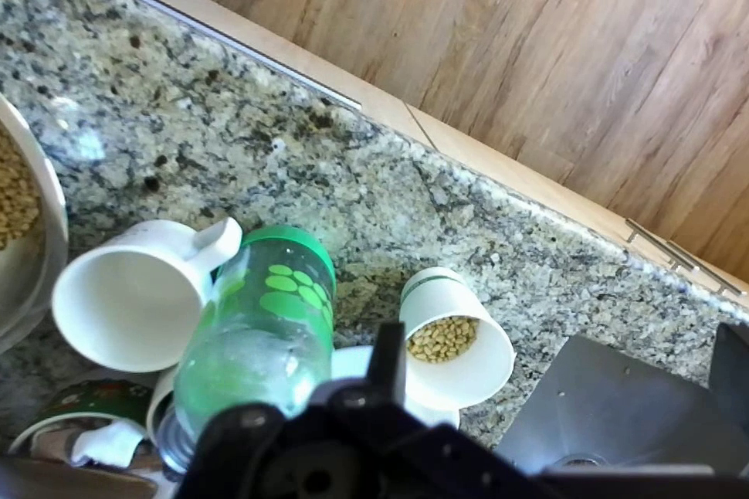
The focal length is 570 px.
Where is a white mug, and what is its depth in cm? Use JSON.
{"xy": [132, 290], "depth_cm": 43.9}
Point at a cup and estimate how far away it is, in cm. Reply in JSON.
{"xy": [451, 385], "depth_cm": 46.5}
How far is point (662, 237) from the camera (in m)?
1.575
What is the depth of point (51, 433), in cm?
39.8
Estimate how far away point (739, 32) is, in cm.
137.3
